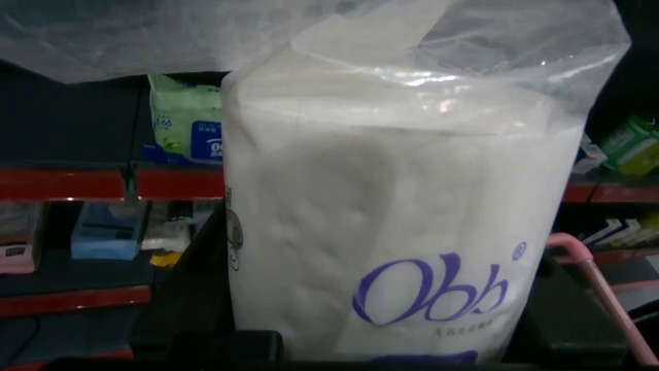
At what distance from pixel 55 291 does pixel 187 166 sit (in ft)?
1.597

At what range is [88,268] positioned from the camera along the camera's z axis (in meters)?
0.670

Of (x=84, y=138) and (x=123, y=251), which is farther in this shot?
(x=123, y=251)

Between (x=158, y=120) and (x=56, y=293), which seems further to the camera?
(x=56, y=293)

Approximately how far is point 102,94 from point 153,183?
0.146 metres

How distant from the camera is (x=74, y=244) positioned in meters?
0.656

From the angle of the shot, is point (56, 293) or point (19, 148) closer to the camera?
point (19, 148)

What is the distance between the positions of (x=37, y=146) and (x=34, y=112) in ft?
0.170

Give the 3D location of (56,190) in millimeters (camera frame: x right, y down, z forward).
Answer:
(-298, 3, 367)

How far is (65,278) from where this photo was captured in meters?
0.650

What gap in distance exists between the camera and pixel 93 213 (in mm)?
688

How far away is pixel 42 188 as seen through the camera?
0.361 meters

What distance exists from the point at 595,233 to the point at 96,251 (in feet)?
4.285

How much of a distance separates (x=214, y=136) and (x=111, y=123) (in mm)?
151

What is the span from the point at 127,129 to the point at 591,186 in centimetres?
83.4

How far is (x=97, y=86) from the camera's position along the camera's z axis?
1.412ft

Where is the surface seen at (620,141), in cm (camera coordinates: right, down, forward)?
(60.3, -9.6, 69.6)

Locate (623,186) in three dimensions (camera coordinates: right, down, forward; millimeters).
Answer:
(638, -4, 729)

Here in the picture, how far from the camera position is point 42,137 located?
36.9cm

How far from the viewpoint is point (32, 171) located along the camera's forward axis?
35.0 centimetres

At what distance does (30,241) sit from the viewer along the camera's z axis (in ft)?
2.073
